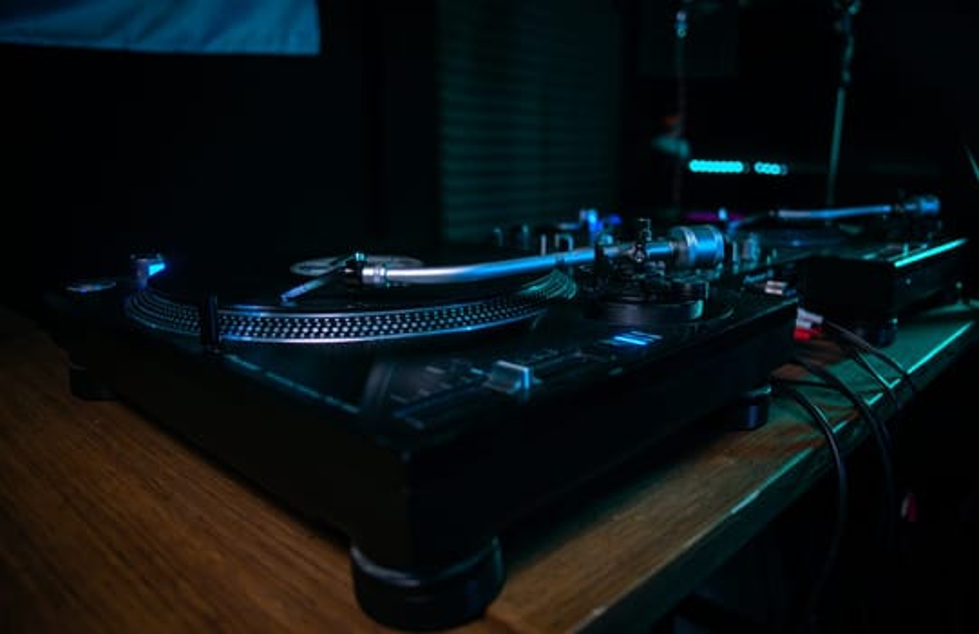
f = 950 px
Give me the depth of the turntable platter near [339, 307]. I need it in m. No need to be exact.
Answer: 0.65m
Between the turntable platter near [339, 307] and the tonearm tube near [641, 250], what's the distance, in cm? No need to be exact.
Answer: 23cm
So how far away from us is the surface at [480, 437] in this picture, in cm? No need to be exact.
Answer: 52cm
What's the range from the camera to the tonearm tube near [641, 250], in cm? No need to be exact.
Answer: 72cm
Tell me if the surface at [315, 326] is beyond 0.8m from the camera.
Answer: no
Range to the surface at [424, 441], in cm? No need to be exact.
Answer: 50cm
